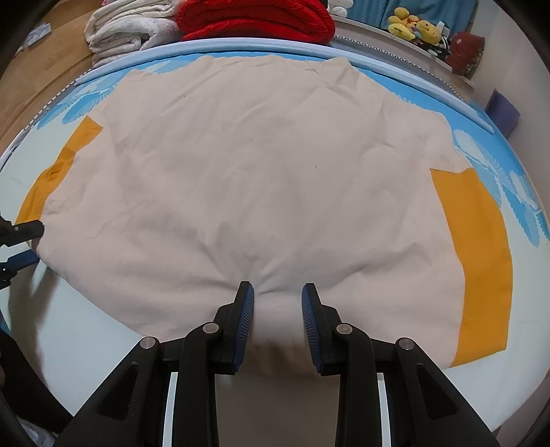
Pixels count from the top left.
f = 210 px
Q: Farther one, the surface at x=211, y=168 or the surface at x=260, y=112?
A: surface at x=260, y=112
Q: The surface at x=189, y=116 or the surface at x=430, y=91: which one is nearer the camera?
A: surface at x=189, y=116
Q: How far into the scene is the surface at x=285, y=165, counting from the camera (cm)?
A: 18.3
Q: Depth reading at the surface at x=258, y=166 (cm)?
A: 18.3
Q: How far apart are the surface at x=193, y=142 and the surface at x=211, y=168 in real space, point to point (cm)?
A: 4.6
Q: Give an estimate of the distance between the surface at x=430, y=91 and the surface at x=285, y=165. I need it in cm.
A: 71.8
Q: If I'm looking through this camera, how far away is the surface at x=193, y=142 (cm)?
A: 19.4
